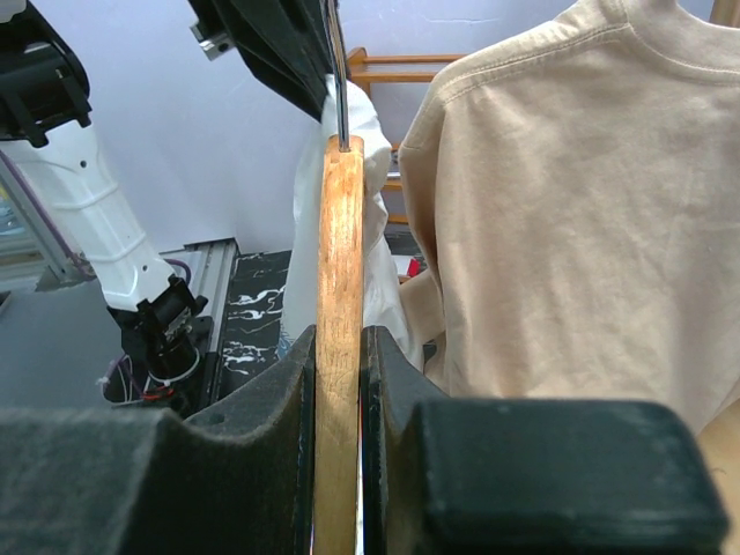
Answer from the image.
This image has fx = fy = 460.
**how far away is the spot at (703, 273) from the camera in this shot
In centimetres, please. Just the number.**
32.9

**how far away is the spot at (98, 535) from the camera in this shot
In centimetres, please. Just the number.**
2.9

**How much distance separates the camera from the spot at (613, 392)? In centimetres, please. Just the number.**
34.0

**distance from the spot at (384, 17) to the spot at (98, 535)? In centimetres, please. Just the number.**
74.3

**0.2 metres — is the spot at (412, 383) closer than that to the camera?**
Yes

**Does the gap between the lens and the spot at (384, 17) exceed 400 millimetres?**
Yes

